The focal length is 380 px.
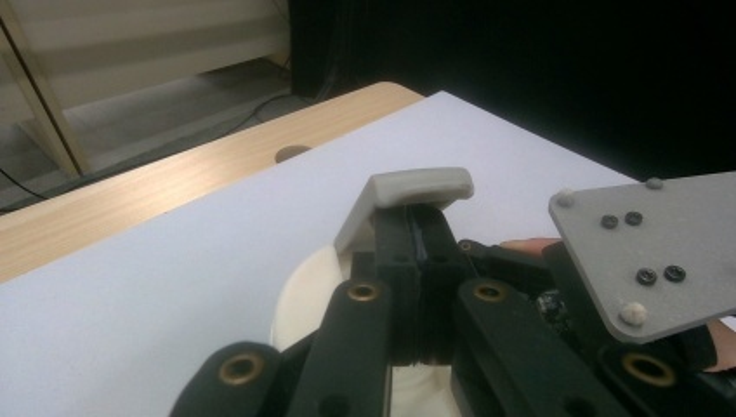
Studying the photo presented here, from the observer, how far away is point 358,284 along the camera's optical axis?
0.075m

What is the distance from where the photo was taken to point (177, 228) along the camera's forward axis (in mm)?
302

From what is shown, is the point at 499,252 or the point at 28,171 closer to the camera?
the point at 499,252

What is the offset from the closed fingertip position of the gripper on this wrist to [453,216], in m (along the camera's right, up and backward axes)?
(0.070, 0.001, -0.236)

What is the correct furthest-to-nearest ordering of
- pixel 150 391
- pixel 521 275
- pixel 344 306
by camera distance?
pixel 150 391 > pixel 521 275 > pixel 344 306

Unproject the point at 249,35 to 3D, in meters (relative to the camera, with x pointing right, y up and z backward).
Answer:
(-0.488, 0.711, -1.539)

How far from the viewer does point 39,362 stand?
0.217m

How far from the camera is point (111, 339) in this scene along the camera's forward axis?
0.758ft

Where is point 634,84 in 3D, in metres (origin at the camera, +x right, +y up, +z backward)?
(0.452, 0.212, -0.634)

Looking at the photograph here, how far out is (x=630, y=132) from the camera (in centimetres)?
66.5

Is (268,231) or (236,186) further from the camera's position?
(236,186)

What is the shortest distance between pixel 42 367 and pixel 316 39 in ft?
4.519

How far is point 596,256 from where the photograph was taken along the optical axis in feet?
0.355

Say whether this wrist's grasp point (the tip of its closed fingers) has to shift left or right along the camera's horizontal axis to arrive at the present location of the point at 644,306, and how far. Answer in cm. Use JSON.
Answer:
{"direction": "right", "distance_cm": 6.0}

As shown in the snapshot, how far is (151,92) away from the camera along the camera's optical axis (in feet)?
5.894

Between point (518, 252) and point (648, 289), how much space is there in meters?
0.081

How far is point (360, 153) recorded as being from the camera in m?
0.407

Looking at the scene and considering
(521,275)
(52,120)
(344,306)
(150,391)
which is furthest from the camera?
(52,120)

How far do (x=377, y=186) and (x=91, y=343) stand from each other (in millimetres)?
232

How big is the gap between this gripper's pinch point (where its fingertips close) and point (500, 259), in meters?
0.085

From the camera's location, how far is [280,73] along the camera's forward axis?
2.094m

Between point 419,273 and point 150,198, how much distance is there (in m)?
0.348

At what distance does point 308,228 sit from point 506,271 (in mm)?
183

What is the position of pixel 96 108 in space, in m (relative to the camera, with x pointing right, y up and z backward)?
(-1.198, 0.442, -1.647)

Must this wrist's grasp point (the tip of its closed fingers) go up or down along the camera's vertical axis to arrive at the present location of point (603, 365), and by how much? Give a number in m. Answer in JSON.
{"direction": "down", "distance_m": 0.017}

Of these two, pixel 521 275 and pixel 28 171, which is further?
pixel 28 171

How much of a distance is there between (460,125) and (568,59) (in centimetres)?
38.4
